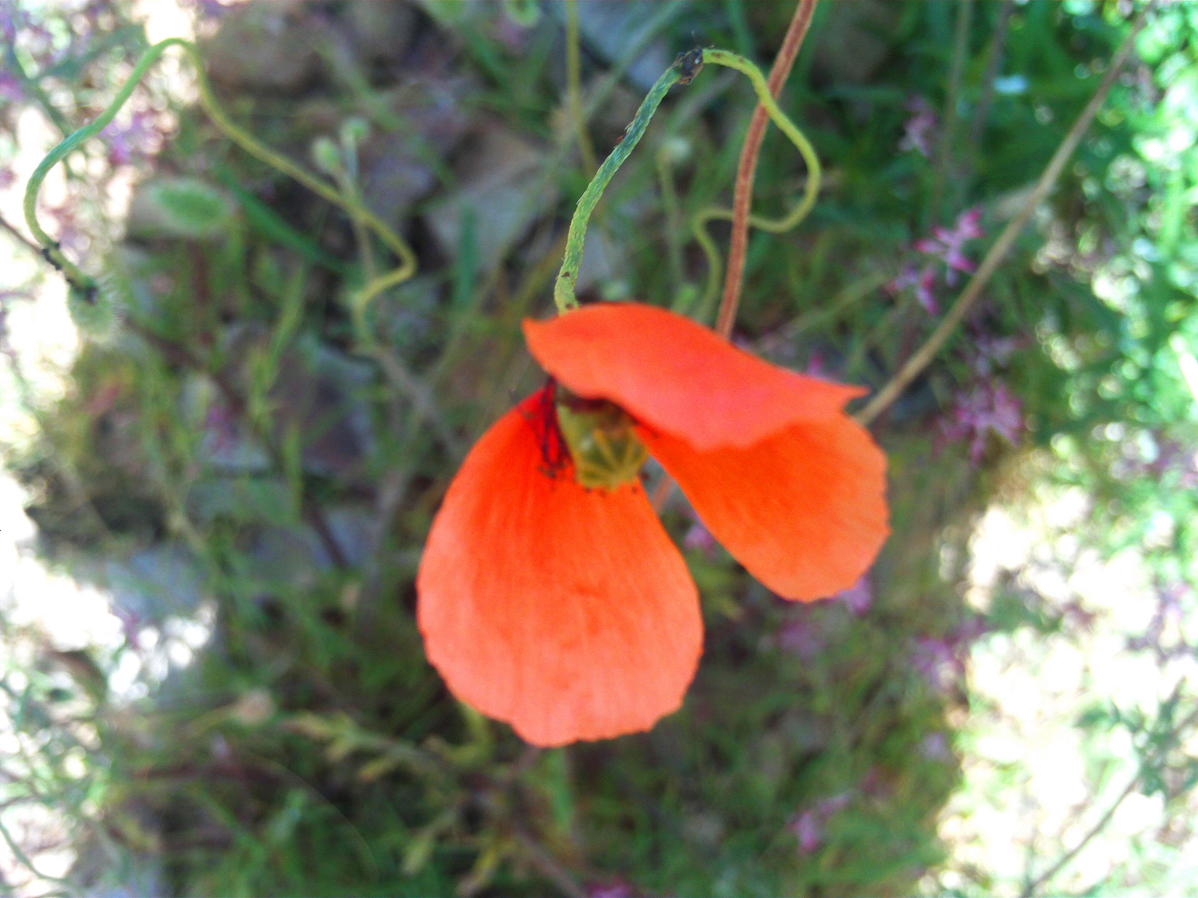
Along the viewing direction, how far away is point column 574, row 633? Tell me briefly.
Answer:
The depth of point column 574, row 633 is 123 mm.
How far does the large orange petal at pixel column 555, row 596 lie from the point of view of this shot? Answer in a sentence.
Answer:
Looking through the camera, the large orange petal at pixel column 555, row 596 is about 123 mm away.
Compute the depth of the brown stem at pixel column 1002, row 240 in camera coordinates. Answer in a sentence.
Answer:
The camera is separated from the brown stem at pixel column 1002, row 240 by 156 mm.
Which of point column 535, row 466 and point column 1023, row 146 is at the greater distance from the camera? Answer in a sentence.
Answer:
As for point column 535, row 466 and point column 1023, row 146, the farther away is point column 1023, row 146.
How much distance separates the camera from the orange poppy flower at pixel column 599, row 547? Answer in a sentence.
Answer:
The distance between the camera and the orange poppy flower at pixel column 599, row 547 comes out to 129 mm.
